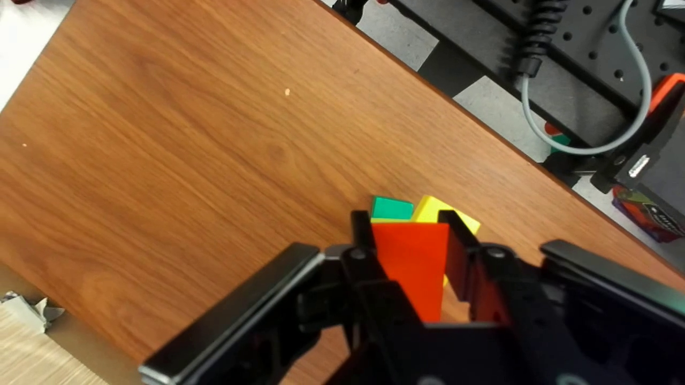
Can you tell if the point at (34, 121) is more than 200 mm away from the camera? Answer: yep
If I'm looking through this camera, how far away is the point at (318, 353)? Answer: 352 mm.
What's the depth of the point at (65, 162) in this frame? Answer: The point at (65, 162) sits about 342 mm away.
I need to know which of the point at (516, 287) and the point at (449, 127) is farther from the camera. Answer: That's the point at (449, 127).
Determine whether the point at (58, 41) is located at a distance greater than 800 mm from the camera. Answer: nope
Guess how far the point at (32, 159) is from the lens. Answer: Looks like 343 mm.
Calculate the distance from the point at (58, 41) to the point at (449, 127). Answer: 342 mm
